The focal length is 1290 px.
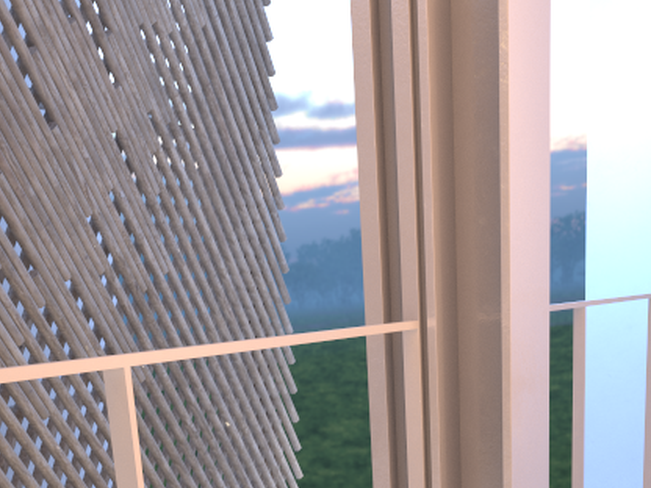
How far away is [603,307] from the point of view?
374 inches

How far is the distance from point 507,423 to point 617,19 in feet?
27.7

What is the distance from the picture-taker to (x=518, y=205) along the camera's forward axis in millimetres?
1430

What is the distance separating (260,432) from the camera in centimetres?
510

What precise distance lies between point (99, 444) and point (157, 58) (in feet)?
4.19

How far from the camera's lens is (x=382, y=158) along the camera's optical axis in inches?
58.1

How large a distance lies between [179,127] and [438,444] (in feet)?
10.9

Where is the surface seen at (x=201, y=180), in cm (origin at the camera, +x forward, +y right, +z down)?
(477, -41, -19)

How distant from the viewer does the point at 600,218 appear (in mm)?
9537

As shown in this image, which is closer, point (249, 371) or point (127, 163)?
point (127, 163)

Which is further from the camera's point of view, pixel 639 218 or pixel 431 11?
pixel 639 218

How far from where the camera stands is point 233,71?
517 cm

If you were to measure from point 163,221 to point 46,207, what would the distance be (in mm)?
739

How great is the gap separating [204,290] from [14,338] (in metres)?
1.29

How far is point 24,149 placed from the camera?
3.69 meters

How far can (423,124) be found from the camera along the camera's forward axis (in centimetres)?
144

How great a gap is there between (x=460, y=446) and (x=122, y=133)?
2905 mm

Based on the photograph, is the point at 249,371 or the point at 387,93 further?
the point at 249,371

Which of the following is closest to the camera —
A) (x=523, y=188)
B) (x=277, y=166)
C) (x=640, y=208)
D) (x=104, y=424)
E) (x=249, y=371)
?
(x=523, y=188)

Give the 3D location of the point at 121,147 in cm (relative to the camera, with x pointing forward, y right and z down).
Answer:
(436, -61, -26)

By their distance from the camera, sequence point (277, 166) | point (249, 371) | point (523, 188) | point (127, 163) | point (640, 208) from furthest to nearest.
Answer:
point (640, 208) → point (277, 166) → point (249, 371) → point (127, 163) → point (523, 188)

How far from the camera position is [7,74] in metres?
3.66

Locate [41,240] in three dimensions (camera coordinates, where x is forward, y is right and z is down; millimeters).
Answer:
(3721, -744, -7)
